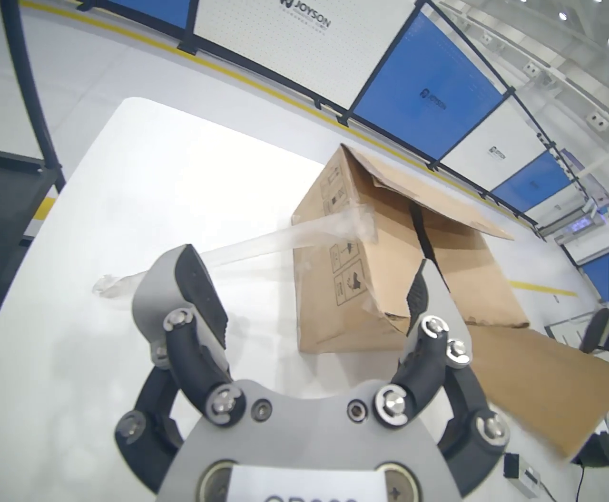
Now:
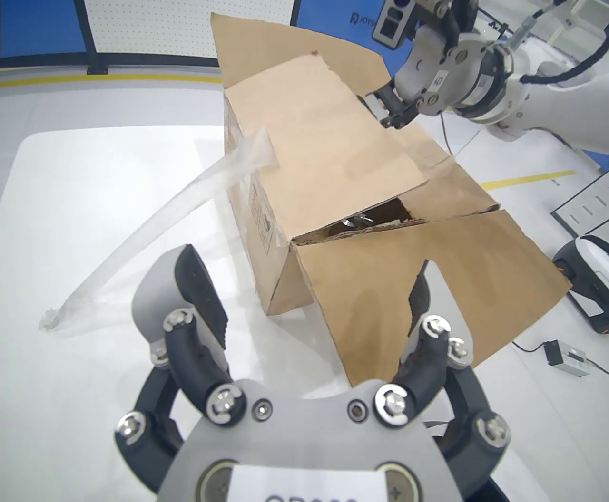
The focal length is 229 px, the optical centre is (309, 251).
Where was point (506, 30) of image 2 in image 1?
[552, 147]
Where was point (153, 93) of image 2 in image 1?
[228, 88]
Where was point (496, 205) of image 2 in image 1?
[527, 323]
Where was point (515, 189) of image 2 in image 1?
[518, 292]
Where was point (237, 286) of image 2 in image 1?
[278, 313]
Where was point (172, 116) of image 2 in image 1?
[238, 115]
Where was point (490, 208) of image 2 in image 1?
[522, 325]
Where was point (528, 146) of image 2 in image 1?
[541, 256]
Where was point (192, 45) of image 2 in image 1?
[279, 62]
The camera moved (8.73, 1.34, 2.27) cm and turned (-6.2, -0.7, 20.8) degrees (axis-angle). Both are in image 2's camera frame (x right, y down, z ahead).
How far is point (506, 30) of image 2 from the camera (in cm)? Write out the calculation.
Match in image 1: (552, 147)
Lens distortion: too large to triangulate
Depth by eye ≈ 238.9 cm
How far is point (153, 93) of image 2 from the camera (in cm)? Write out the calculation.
Match in image 1: (228, 88)
Lens distortion: too large to triangulate
Depth by eye ≈ 154.2 cm
